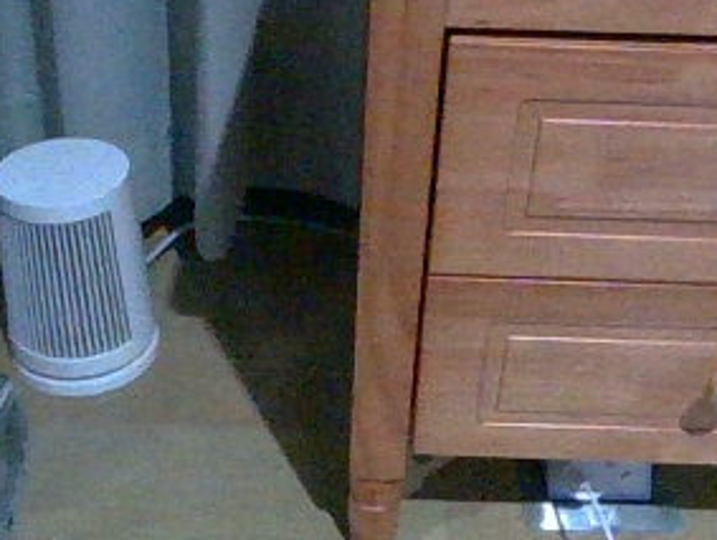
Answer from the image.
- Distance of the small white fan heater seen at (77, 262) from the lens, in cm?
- 80.4 cm
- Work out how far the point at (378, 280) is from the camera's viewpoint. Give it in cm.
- 57.3 cm
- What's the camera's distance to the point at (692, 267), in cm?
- 57.3 cm
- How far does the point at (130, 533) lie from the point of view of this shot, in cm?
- 74.4 cm
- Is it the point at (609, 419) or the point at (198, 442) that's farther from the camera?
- the point at (198, 442)
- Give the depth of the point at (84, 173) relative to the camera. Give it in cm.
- 81.9 cm
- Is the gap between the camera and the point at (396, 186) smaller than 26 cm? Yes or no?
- no
